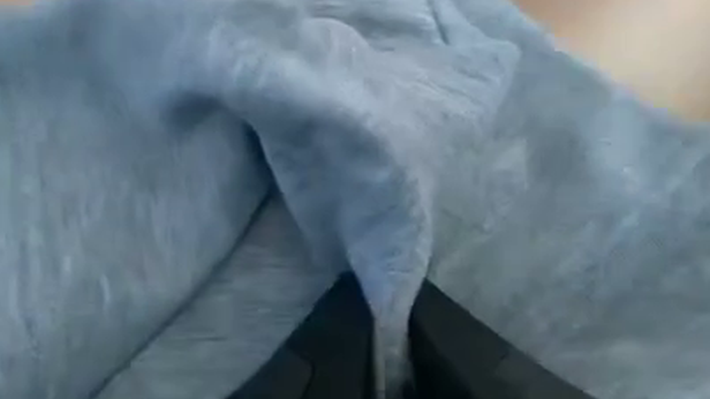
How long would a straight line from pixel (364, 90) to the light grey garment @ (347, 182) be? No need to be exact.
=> They're about 19 mm apart.
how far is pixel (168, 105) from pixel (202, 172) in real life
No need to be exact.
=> The distance is about 14 mm.
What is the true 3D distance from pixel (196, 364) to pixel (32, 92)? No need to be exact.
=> Best guess: 62 mm.
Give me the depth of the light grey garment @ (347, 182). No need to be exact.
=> The camera is 106 mm from the light grey garment @ (347, 182).
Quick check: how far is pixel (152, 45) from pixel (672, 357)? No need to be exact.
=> Around 116 mm.
